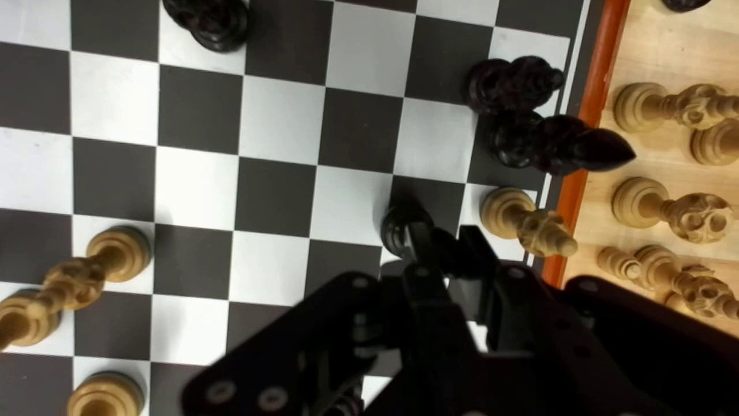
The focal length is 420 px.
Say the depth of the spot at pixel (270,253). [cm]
about 22.9 centimeters
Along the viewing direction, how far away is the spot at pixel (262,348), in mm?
about 92 millimeters
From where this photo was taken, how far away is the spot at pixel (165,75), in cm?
about 20.5 centimeters
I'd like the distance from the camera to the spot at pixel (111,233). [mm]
about 211 millimeters
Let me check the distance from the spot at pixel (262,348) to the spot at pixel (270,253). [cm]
about 14.0 centimeters
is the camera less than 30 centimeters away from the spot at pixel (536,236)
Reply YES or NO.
YES
